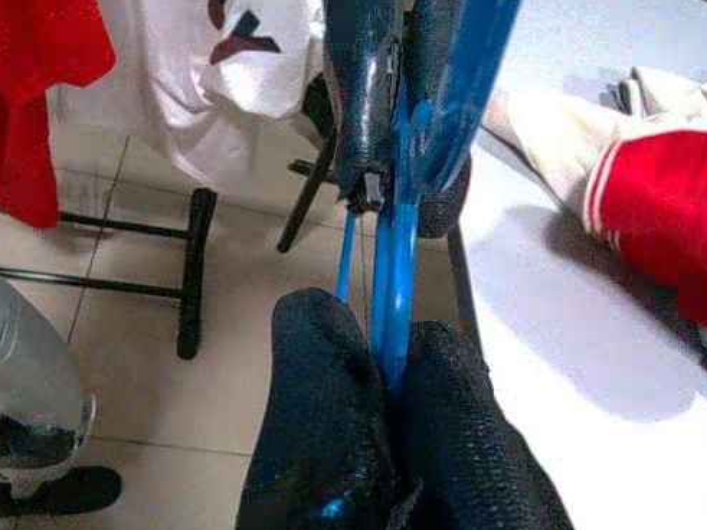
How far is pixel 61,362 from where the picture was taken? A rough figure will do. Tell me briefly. Along the camera's viewing axis, pixel 61,362 is 56 cm out.
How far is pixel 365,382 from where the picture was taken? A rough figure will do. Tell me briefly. Along the camera's viewing axis, pixel 365,382 is 7 cm out.
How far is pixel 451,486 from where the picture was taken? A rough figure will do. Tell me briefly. Along the camera's viewing axis, pixel 451,486 is 6 cm out.
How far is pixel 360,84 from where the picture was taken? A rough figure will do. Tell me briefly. Along the camera's viewing axis, pixel 360,84 is 11 cm out.
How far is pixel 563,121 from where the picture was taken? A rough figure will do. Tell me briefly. Along the camera's viewing axis, pixel 563,121 is 43 cm out.
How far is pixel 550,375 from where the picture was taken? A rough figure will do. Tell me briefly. Along the camera's viewing axis, pixel 550,375 is 32 cm out.
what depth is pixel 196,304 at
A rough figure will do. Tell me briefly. The camera sees pixel 196,304 at a depth of 105 cm.
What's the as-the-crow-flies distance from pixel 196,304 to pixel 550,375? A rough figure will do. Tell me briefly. The estimated distance from pixel 550,375 to pixel 196,304 is 83 cm.
